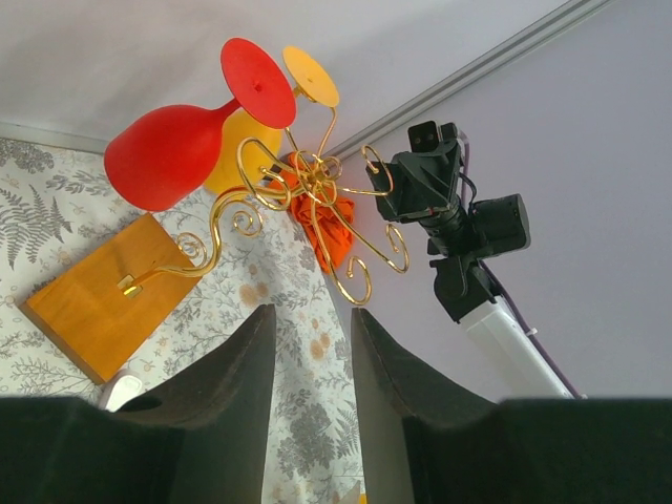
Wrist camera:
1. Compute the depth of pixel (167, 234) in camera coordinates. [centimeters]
63.4 centimeters
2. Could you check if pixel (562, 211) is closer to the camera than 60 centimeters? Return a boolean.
false
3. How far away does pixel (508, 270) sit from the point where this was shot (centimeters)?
85.0 centimeters
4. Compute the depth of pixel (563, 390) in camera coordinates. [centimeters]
52.3 centimeters
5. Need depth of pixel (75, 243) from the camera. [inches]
21.2 inches
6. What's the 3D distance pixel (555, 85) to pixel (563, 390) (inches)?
21.5 inches
